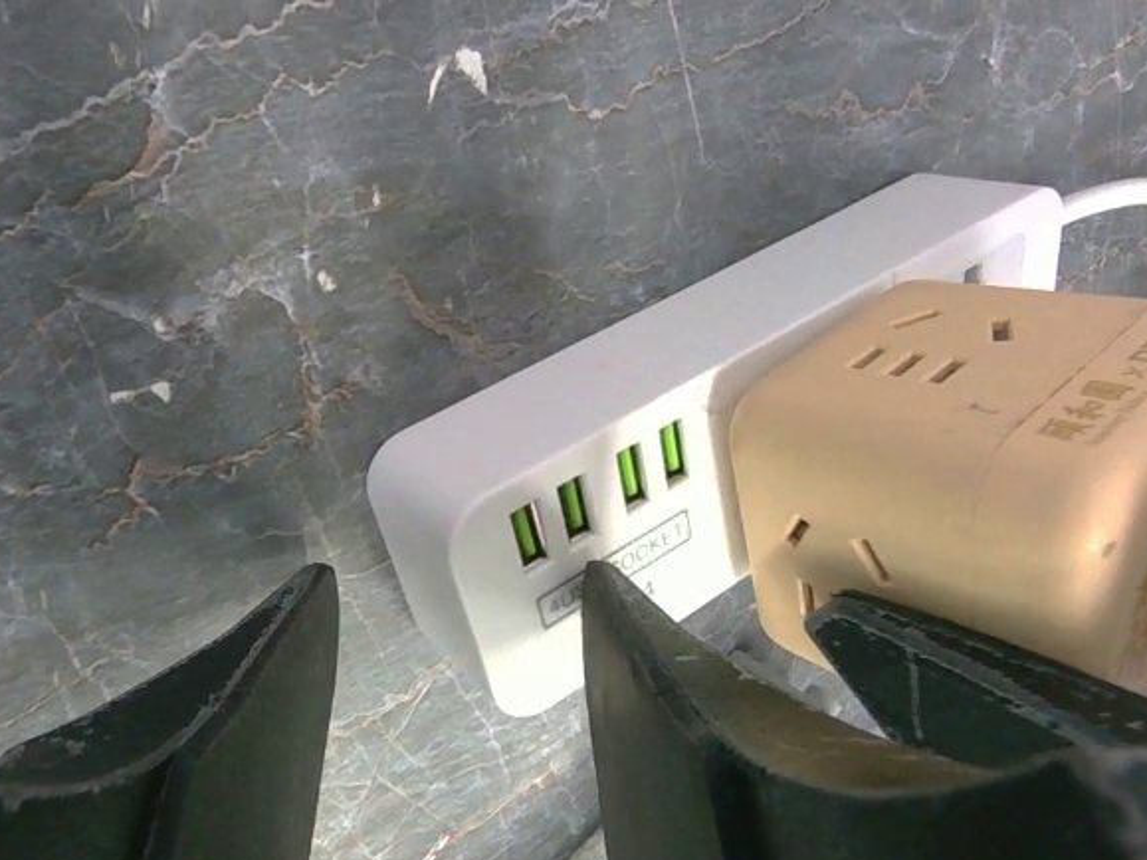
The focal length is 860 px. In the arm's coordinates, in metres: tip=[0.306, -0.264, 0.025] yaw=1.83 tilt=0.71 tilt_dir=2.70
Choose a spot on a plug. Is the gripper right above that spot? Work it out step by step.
Plug: pixel (1003, 446)
Spot straight below the gripper: (454, 585)
Offset right in the picture ≈ 0.048 m
Offset up in the picture ≈ 0.035 m
Picture right, in the arm's axes = (cos(yaw), sin(yaw)) = (cos(1.83), sin(1.83)) = (-0.256, 0.967)
Picture up, in the arm's axes = (-sin(yaw), cos(yaw)) = (-0.967, -0.256)
Move = offset right × picture right + offset up × picture up = 0.048 × (-0.256, 0.967) + 0.035 × (-0.967, -0.256) = (-0.046, 0.037) m
Goal = tip + move = (0.306, -0.264) + (-0.046, 0.037) = (0.260, -0.227) m
Distance to move = √((-0.046)² + 0.037²) = 0.059 m
Lined up (within 0.02 m)? 0.059 ≥ 0.02, so no
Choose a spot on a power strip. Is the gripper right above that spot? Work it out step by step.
Power strip: pixel (565, 470)
Spot straight below the gripper: (454, 585)
Offset right in the picture ≈ 0.014 m
Offset up in the picture ≈ 0.022 m
Picture right, in the arm's axes = (cos(yaw), sin(yaw)) = (cos(1.83), sin(1.83)) = (-0.256, 0.967)
Picture up, in the arm's axes = (-sin(yaw), cos(yaw)) = (-0.967, -0.256)
Move = offset right × picture right + offset up × picture up = 0.014 × (-0.256, 0.967) + 0.022 × (-0.967, -0.256) = (-0.025, 0.008) m
Goal = tip + move = (0.306, -0.264) + (-0.025, 0.008) = (0.281, -0.256) m
Distance to move = √((-0.025)² + 0.008²) = 0.026 m
Lined up (within 0.02 m)? 0.026 ≥ 0.02, so no
